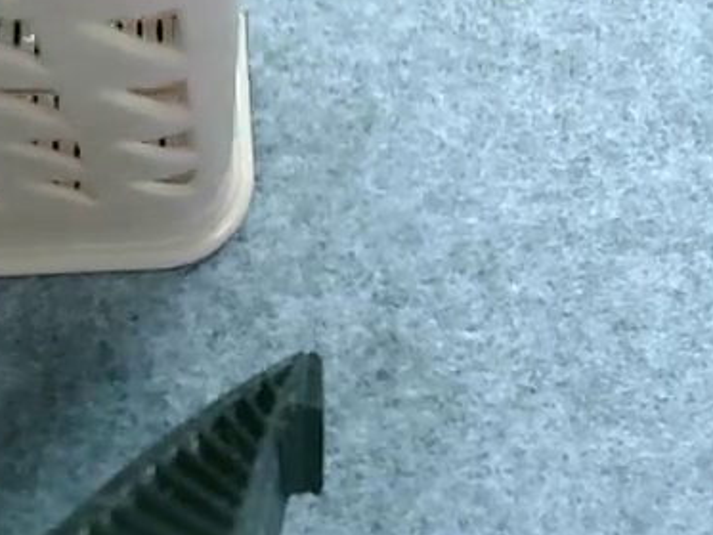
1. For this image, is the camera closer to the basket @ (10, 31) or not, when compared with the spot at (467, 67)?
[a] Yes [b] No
[a] Yes
